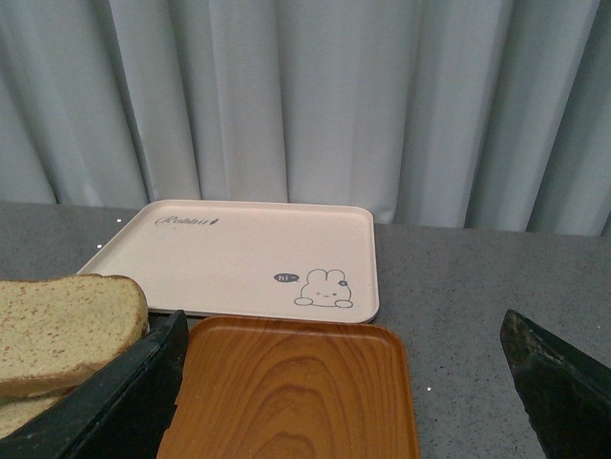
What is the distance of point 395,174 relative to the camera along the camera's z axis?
0.58 m

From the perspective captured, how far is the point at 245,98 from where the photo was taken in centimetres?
53.0

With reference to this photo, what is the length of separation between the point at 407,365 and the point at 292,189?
0.35 m

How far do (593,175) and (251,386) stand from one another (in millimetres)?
554

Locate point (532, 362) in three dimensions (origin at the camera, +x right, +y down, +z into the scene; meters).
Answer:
(0.052, 0.030, 0.087)

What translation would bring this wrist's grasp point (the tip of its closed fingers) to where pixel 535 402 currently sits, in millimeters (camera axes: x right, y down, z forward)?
(45, 16, -14)

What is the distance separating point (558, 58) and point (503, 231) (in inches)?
9.83

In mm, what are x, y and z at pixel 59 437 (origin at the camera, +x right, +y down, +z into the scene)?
(-39, 32, 60)

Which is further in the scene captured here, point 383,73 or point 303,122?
point 303,122

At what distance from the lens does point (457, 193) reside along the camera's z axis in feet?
1.92

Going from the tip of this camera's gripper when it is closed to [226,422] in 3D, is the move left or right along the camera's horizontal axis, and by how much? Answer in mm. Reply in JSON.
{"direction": "left", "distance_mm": 75}

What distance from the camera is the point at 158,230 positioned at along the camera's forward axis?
0.60 meters

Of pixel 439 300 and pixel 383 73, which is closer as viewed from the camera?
pixel 439 300

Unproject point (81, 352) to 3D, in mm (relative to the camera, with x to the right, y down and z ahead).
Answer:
(-184, 97, 309)

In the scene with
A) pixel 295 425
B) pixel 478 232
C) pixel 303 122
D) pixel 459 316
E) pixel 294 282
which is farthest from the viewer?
pixel 478 232

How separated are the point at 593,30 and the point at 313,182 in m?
0.41

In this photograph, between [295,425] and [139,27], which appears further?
[139,27]

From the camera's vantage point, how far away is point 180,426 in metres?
0.32

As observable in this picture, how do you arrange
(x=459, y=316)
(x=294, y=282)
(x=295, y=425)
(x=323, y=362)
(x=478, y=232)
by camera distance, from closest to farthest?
(x=295, y=425)
(x=323, y=362)
(x=459, y=316)
(x=294, y=282)
(x=478, y=232)

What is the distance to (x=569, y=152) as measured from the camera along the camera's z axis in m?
0.56

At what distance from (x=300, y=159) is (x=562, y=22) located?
0.37m

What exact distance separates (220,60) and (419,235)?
0.38 m

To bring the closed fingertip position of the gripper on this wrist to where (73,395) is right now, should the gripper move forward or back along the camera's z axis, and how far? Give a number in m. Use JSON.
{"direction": "back", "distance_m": 0.032}

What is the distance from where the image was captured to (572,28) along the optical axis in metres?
0.46

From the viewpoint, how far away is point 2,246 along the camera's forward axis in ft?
1.85

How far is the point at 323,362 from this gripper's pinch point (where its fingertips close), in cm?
29.3

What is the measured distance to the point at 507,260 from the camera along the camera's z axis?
528mm
